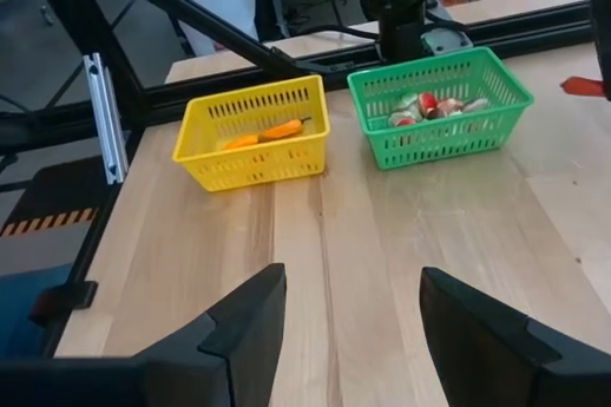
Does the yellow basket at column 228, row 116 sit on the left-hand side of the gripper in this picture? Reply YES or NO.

YES.

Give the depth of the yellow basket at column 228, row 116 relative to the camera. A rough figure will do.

0.44 metres.

